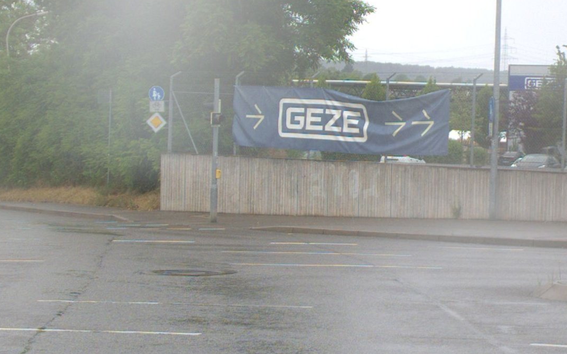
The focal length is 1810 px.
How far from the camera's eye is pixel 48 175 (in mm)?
70685

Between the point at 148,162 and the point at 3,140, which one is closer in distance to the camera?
the point at 148,162

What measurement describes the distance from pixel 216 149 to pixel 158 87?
5582mm

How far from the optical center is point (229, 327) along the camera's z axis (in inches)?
644

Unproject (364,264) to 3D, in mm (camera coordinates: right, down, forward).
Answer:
(1189, 1265, 26372)

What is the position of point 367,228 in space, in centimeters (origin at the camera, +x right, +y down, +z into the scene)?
(170, 103, 3646)

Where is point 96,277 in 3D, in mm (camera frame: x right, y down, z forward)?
(-2356, 1261, 22790)

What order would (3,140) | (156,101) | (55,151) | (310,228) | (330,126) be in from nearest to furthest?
(310,228) < (330,126) < (156,101) < (55,151) < (3,140)

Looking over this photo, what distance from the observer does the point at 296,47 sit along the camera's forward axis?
48.6 m

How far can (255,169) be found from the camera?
45.1m

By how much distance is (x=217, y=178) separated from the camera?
4611 centimetres

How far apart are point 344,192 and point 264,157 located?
2.84m

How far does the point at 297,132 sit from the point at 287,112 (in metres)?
0.57

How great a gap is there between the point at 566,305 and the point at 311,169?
82.1 ft

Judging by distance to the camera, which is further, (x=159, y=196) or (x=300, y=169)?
(x=159, y=196)

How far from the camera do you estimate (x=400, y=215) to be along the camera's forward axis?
41695 millimetres

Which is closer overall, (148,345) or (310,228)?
(148,345)

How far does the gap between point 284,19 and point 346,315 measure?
33.9 m

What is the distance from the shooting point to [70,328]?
1625 cm

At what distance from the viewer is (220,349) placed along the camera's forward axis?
14279 millimetres

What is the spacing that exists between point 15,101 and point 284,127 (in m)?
34.5

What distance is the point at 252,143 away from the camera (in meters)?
45.4

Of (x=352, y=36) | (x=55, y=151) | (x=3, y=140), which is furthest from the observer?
(x=3, y=140)
